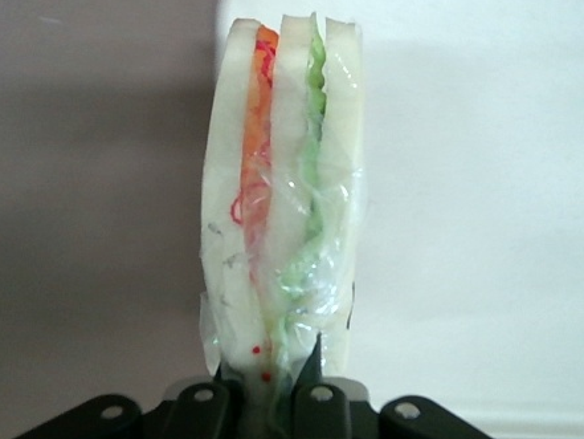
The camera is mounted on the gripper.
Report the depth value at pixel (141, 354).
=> About 12.7 inches.
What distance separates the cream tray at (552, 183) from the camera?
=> About 10.9 inches.
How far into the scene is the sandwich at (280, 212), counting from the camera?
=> About 5.0 inches.
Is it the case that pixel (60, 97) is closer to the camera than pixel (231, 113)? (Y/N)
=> N.
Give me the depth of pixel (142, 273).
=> About 11.9 inches.
